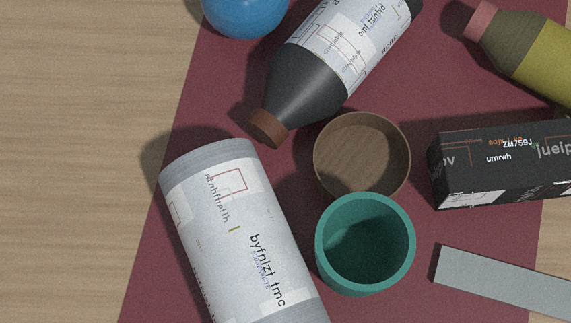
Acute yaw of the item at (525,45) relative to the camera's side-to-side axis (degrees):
32
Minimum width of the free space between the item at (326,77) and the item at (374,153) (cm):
0.4
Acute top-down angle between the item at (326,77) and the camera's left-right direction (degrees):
51
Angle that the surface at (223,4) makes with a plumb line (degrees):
41
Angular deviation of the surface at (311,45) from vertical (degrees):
75
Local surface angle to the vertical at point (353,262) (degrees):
90
